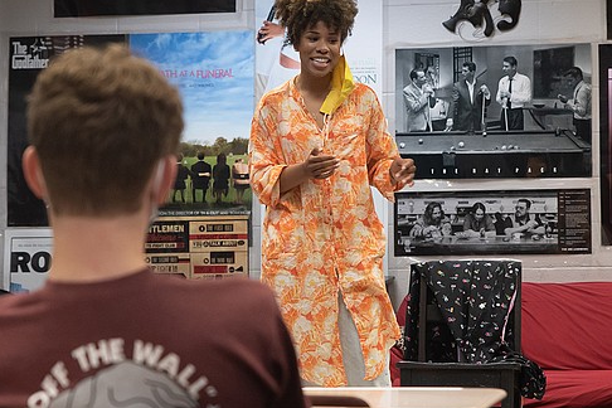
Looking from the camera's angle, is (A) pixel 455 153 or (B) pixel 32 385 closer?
(B) pixel 32 385

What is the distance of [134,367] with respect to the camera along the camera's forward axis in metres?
1.59

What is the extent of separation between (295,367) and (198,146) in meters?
5.92

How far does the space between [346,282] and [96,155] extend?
2940 mm

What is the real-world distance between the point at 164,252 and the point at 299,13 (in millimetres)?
3402

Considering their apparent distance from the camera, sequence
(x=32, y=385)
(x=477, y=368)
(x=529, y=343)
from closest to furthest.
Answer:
(x=32, y=385), (x=477, y=368), (x=529, y=343)

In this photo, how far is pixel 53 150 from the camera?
1.63 metres

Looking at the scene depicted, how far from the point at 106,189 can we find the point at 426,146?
5712 millimetres

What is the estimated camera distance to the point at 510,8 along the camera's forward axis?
7.23 meters

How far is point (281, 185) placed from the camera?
4.44 meters

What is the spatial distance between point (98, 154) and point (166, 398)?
0.30 meters

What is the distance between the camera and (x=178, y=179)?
7.49 meters

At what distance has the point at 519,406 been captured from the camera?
19.0ft

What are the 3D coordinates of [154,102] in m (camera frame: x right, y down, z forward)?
(-0.18, -0.12, 1.64)

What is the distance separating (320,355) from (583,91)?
10.4ft

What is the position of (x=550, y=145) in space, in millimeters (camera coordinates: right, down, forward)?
(1275, -305, 7141)

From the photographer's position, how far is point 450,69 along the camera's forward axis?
727 centimetres

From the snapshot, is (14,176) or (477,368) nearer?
(477,368)

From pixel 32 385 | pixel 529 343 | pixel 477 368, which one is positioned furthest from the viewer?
pixel 529 343

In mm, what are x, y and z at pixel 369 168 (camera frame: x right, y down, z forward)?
(216, -122, 4682)

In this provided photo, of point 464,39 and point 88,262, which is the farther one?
point 464,39

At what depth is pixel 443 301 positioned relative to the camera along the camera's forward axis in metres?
5.99

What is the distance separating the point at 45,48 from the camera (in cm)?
782
